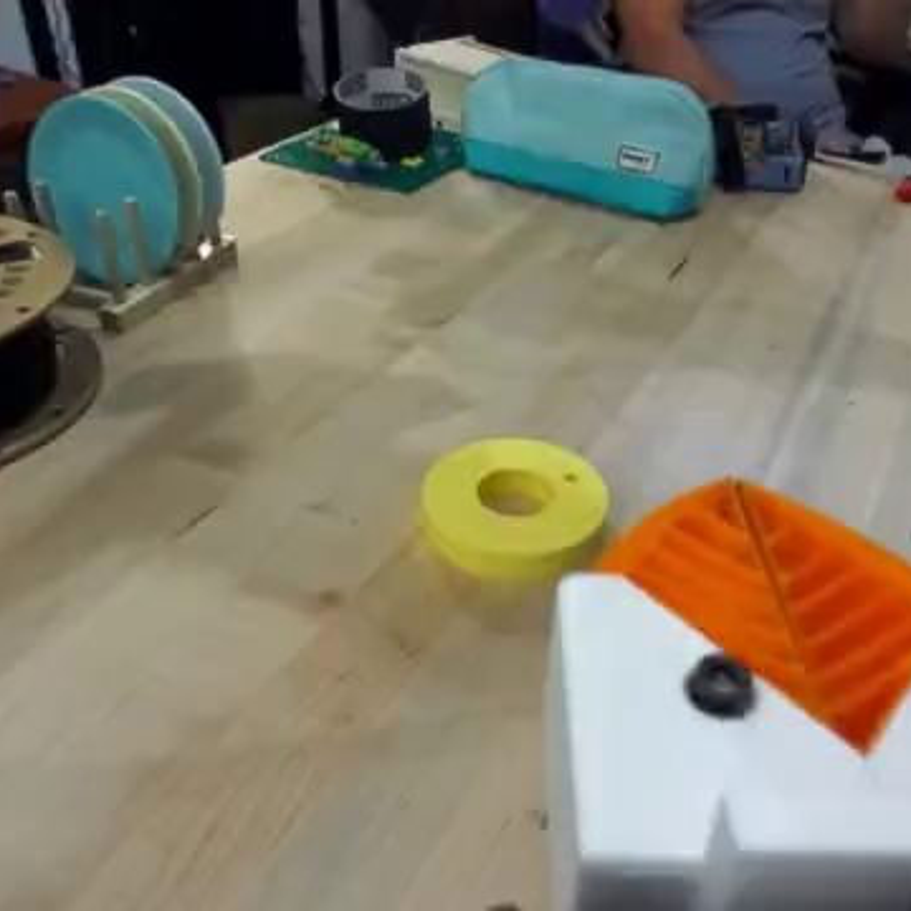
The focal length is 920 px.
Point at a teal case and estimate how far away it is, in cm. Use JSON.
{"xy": [590, 135], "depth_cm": 76.1}
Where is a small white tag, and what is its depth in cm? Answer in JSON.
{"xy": [636, 160], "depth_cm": 74.8}
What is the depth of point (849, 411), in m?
0.534
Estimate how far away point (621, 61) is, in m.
1.547
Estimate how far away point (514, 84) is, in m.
0.792
